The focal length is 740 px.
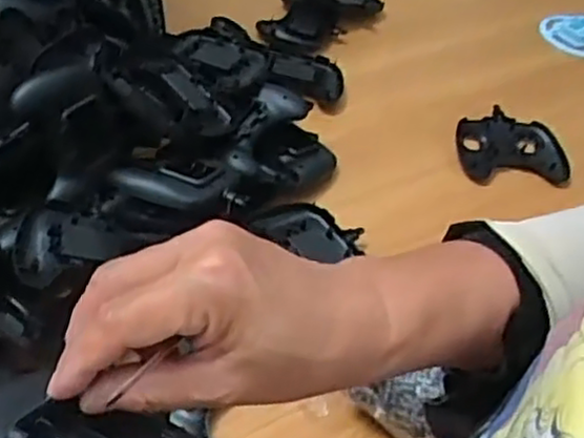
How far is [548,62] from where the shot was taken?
107.0 cm

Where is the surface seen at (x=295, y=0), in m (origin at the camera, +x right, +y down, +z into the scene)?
(0.004, -0.307, 1.036)

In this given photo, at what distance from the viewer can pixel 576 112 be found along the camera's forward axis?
3.270 feet

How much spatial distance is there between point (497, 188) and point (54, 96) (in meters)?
0.496

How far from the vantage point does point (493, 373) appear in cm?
35.6

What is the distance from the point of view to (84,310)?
10.98 inches

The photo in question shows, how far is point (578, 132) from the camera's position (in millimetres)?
975

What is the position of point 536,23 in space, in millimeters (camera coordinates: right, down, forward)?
(356, -288, 1123)

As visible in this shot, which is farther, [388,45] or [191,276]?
[388,45]

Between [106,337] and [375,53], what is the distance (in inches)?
31.53

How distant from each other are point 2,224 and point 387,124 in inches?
18.95

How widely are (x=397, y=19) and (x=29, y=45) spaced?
23.20 inches

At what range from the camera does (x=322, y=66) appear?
936mm

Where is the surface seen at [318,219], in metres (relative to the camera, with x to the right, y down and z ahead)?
(0.026, 0.000, 0.744)

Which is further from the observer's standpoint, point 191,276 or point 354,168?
point 354,168

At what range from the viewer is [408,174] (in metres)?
0.844

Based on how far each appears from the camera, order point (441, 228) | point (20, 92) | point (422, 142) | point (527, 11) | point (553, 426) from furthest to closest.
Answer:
point (527, 11) → point (422, 142) → point (441, 228) → point (20, 92) → point (553, 426)

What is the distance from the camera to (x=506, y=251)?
0.358m

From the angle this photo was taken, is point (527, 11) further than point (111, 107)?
Yes

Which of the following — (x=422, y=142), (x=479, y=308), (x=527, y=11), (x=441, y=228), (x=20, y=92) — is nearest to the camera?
(x=479, y=308)

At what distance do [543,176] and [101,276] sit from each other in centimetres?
68.0

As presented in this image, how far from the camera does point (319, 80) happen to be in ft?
2.993

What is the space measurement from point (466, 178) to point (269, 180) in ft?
0.801
